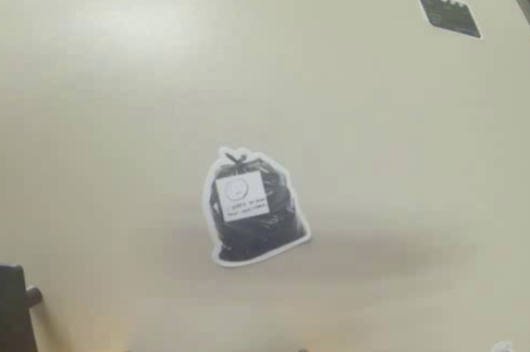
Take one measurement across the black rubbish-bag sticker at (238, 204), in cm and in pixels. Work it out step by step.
True span ≈ 3.8 cm
Endpoints: (206, 217), (292, 185)
Span in pixels = sqrt((292 - 206)^2 + (217 - 185)^2) = 92 px
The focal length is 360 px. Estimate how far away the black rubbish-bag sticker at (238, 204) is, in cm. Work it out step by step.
Distance from the camera = focal length * true span / span in pixels = 360 * 3.8 / 92 = 14.9 cm
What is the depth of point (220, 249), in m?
0.14
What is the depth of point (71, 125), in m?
0.14
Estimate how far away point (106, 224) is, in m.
0.14
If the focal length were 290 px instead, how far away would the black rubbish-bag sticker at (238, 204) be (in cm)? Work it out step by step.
Distance from the camera = focal length * true span / span in pixels = 290 * 3.8 / 92 = 12.0 cm
